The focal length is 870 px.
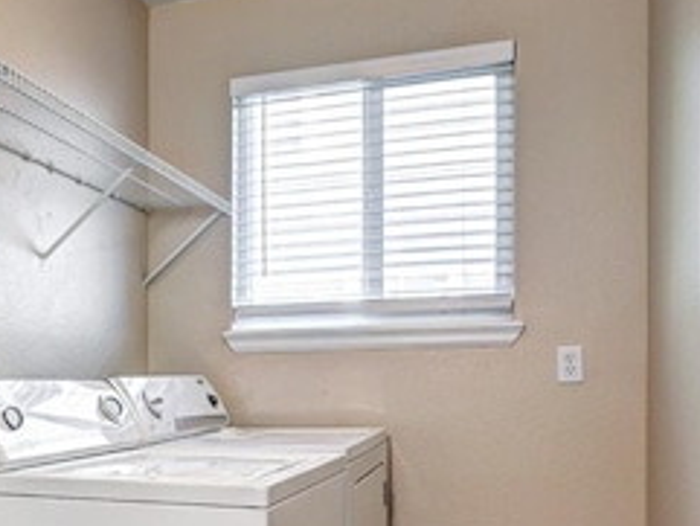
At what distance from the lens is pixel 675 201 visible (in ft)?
7.90

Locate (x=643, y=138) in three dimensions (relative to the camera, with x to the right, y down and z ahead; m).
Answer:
(0.82, -0.35, 2.90)

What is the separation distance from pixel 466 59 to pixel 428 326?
845 millimetres

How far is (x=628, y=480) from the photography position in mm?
2797

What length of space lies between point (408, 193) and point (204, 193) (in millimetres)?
679

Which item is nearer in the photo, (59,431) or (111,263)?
(59,431)

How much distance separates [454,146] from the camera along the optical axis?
118 inches

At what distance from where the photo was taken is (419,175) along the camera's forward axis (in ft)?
9.88

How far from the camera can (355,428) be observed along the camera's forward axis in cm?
288

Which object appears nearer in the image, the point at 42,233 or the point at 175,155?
the point at 42,233

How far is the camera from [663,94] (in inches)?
103

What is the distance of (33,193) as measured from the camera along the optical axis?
2.30 metres

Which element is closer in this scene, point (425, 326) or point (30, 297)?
point (30, 297)

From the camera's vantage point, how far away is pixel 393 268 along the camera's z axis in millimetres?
2983

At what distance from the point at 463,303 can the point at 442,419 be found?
0.37 meters

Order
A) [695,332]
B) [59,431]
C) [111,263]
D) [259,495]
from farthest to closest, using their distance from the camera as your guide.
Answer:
[111,263] → [695,332] → [59,431] → [259,495]

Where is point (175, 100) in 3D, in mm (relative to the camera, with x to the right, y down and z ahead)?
(-633, -577, 3141)

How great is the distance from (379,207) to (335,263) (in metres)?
0.23

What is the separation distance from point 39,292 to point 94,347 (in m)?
0.38

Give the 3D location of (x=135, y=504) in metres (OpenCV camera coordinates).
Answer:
(-0.37, 0.42, 1.45)

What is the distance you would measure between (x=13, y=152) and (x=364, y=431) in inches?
53.3

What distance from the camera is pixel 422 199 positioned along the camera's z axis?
3.00m

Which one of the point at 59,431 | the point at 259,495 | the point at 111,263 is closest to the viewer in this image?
the point at 259,495
